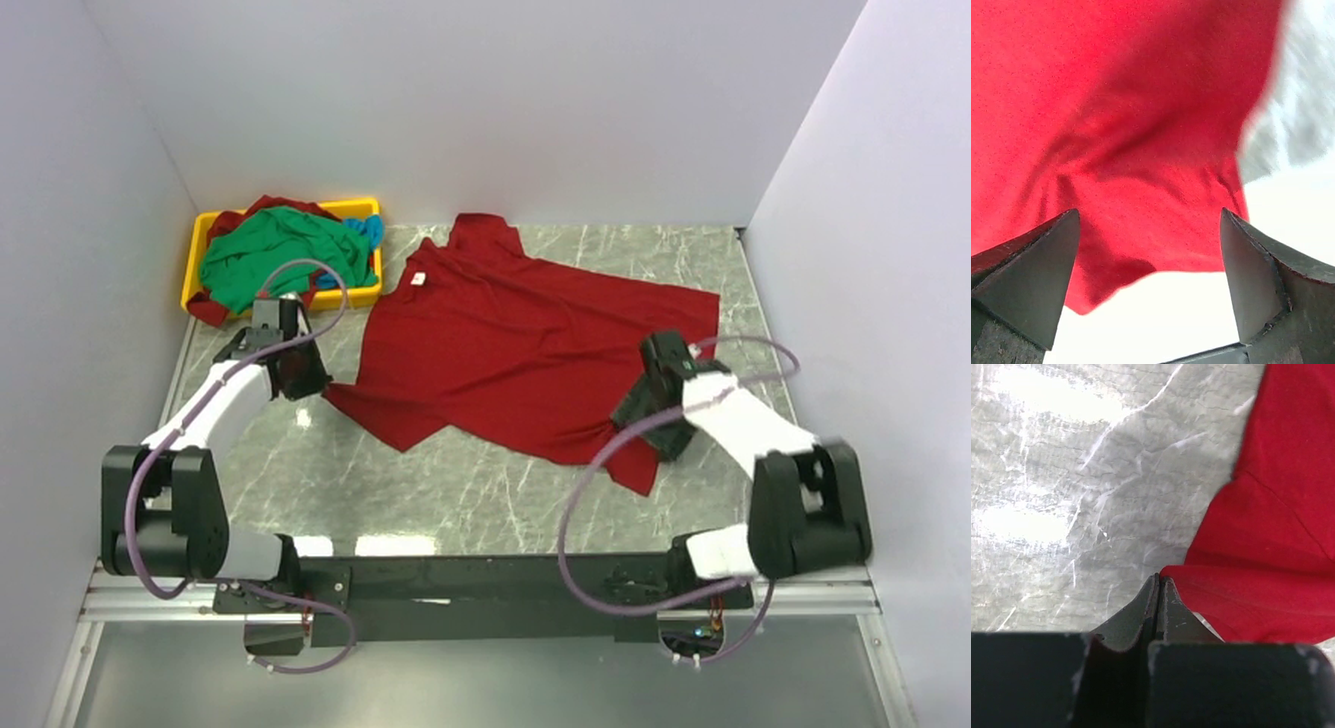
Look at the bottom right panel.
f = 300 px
The camera sees the spot at pixel (x=1102, y=495) at a depth of 19.2 cm.
The camera sees the red cloth seen at (x=1296, y=516) at a depth of 22.0 cm.
The camera sees the spot at pixel (x=1109, y=463) at a depth of 18.6 cm.
The camera sees the spot at pixel (x=1320, y=381) at a depth of 18.7 cm.
